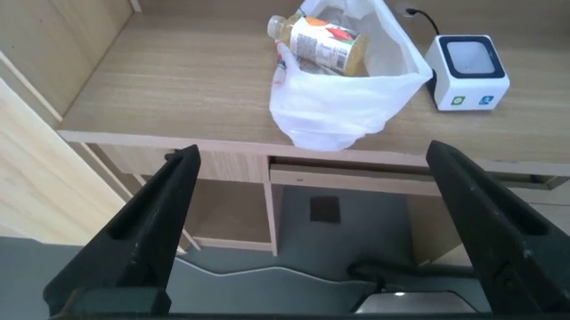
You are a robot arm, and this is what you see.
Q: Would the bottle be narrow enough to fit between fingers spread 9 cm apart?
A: yes
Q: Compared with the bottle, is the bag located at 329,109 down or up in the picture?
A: down
